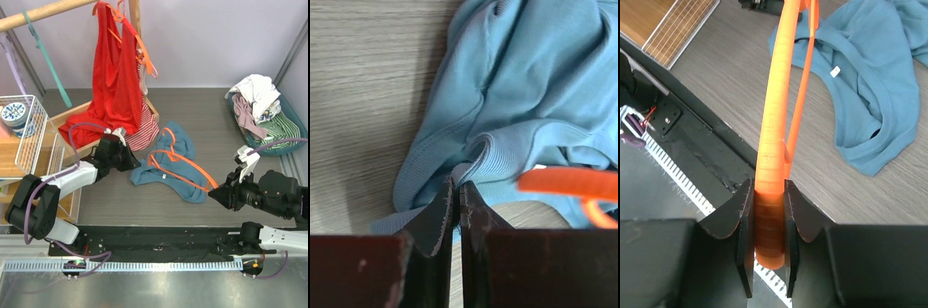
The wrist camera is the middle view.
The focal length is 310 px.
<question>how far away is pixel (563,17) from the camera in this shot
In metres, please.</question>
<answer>Estimated at 0.174 metres.</answer>
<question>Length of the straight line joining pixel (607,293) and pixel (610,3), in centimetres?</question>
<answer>approx 23.1 centimetres</answer>
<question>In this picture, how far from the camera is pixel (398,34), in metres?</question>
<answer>Somewhere near 0.176 metres.</answer>
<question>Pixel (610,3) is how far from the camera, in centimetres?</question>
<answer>20.9 centimetres.</answer>
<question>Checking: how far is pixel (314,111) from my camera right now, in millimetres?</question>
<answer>It's roughly 159 millimetres from the lens.</answer>
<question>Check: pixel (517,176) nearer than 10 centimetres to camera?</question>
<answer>nope</answer>
